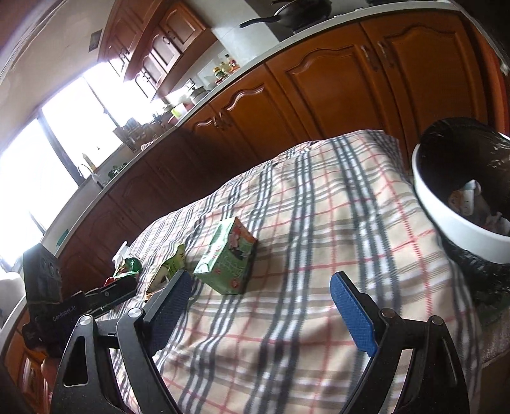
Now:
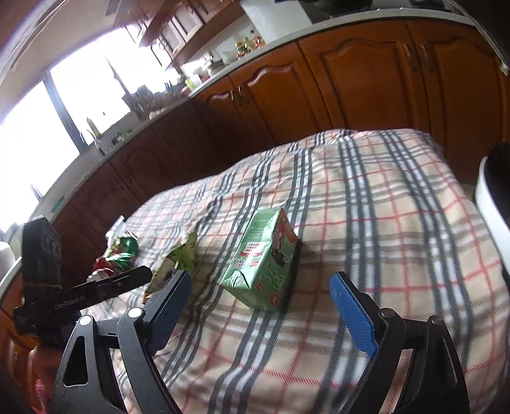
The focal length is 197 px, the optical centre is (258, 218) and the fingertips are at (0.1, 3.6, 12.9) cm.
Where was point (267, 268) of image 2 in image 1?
[226, 260]
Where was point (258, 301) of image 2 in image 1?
[226, 287]
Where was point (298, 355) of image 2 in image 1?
[249, 321]
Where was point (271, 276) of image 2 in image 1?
[231, 267]
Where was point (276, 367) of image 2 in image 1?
[233, 332]
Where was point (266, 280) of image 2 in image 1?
[225, 268]
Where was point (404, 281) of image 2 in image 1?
[331, 260]
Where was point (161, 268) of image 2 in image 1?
[157, 275]
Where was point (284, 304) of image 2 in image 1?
[243, 287]
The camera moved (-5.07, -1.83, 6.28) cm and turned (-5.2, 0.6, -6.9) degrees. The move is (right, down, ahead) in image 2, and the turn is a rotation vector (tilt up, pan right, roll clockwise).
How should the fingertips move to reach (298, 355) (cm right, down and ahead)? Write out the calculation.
Match in image 1: (249, 321)
Lens distortion: too large to triangulate
Estimated depth ~ 11.6 cm
Right of the camera ~ 2.9 cm
Down from the camera ~ 10.0 cm
Offset = (right, down, depth) - fingertips = (2.9, 10.0, 11.6) - (0.1, 3.6, 12.9) = (2.8, 6.4, -1.3) cm
Would the fingertips close on that exact spot? no
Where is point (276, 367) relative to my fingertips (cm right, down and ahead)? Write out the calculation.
Match in image 1: (233, 332)
Lens distortion: too large to triangulate
Estimated depth ~ 11.3 cm
Right of the camera ~ 1.3 cm
Down from the camera ~ 10.9 cm
Offset = (right, down, depth) - fingertips = (1.3, 10.9, 11.3) - (0.1, 3.6, 12.9) = (1.2, 7.3, -1.6) cm
Would the fingertips close on that exact spot? no
